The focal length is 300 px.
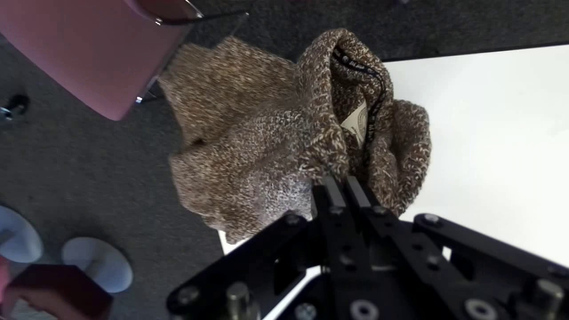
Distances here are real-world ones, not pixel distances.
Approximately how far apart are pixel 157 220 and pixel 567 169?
5.566 feet

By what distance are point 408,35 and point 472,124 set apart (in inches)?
29.84

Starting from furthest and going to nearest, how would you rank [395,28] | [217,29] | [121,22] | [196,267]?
[196,267] → [217,29] → [395,28] → [121,22]

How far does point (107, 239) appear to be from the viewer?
1.81 metres

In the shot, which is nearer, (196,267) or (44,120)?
(44,120)

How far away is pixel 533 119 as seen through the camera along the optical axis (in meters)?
0.47

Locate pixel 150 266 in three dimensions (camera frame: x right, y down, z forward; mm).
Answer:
(-791, 651, 1860)

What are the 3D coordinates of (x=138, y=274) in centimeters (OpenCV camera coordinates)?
(-88.6, 71.8, 190.6)

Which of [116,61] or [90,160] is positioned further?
[90,160]

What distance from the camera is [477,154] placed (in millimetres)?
509

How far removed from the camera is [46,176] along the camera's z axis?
166.7cm

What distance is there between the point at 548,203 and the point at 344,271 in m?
0.64

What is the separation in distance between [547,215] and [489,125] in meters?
0.22

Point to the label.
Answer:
(355,122)

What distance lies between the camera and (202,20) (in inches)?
30.96

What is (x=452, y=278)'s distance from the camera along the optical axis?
0.261 feet

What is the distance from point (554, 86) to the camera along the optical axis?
45.3cm

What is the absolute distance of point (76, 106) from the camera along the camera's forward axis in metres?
1.45
